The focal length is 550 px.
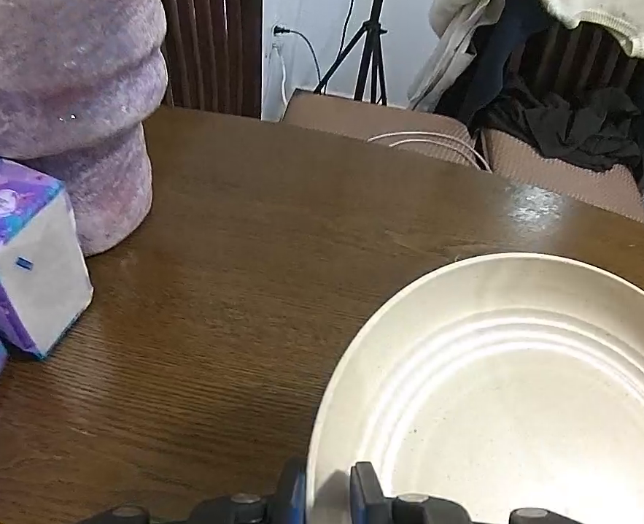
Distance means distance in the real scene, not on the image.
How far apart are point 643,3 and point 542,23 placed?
244mm

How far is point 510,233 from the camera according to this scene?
1.515ft

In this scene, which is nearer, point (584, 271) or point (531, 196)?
point (584, 271)

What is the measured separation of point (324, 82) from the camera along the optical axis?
1.655m

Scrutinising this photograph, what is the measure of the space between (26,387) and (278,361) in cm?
16.3

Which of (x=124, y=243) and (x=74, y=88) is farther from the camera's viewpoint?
(x=124, y=243)

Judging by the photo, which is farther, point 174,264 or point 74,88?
point 174,264

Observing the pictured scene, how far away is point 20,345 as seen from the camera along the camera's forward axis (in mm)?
294

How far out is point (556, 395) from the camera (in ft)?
0.673

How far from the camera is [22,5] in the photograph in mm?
228

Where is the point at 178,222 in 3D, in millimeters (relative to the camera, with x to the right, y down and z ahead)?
(-111, -32, 414)

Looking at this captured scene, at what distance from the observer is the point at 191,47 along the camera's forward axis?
739mm

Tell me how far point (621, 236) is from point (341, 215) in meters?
0.287

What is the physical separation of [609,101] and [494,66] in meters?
0.294

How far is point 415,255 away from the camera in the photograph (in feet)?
1.386

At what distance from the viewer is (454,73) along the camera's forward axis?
45.42 inches

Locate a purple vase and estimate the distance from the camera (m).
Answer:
[57,72], 0.261 m

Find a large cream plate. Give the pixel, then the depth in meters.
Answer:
(539, 430), 0.197 meters

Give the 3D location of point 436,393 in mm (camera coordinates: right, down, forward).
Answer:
(42, 48, 194)

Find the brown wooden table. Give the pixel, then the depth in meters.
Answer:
[225,291], 0.372 meters
